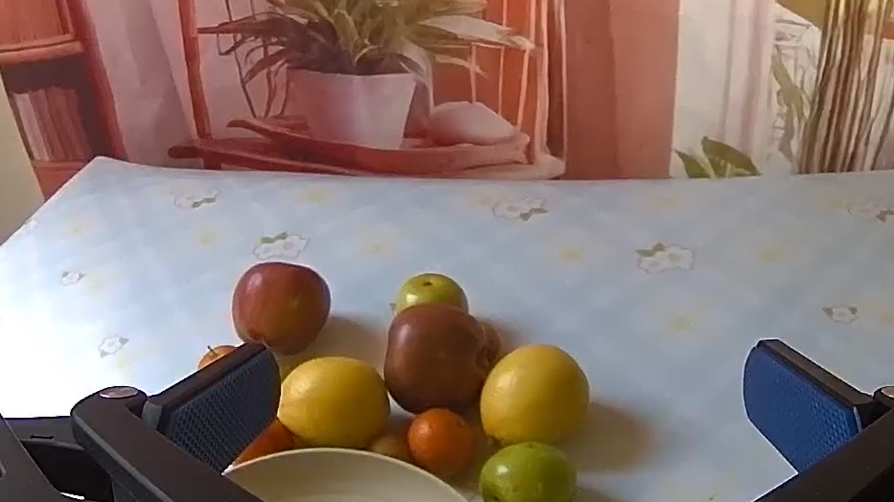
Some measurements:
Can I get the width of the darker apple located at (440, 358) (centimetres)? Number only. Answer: 5.9
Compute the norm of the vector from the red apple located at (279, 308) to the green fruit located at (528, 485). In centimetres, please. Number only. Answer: 20.2
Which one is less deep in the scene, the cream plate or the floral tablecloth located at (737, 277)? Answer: cream plate
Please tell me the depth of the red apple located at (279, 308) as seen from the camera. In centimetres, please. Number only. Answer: 43.6
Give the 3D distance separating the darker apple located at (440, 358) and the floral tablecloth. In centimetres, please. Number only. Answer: 24.0
